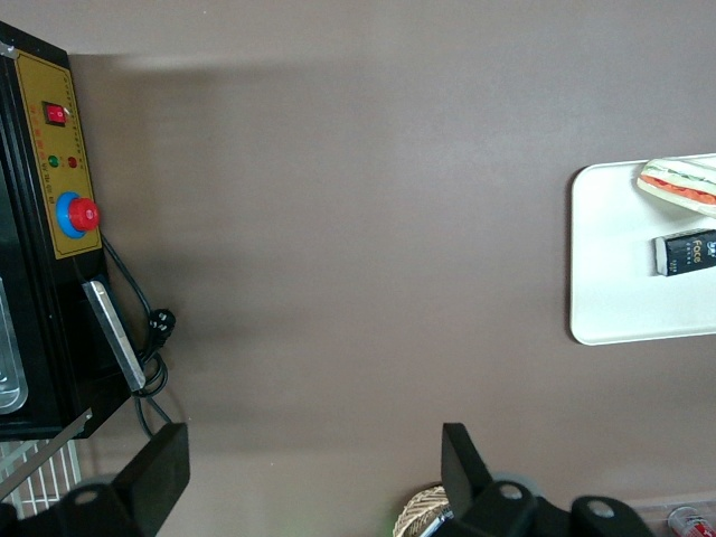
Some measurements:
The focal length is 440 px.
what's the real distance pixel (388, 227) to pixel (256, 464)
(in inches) approximately 16.4 inches
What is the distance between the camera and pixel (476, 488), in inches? approximately 4.0 inches
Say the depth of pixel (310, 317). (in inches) approximately 24.4 inches
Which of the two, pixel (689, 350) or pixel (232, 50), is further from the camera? pixel (689, 350)
